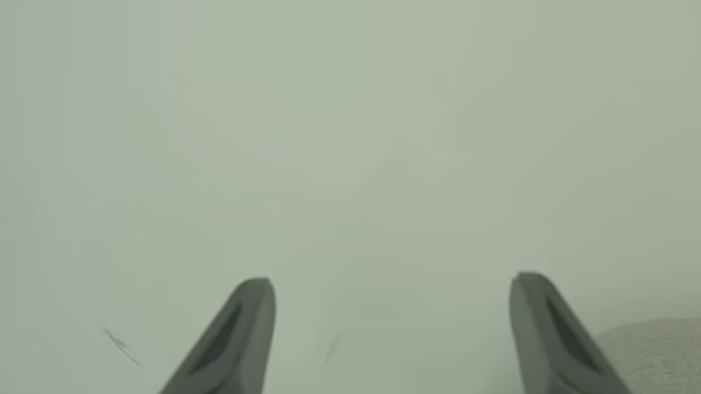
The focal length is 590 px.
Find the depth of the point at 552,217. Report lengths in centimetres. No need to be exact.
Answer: 46 centimetres
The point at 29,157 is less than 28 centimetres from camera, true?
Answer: Nope
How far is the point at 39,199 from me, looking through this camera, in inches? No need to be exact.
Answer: 21 inches
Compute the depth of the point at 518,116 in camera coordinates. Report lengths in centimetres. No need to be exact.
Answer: 44 centimetres
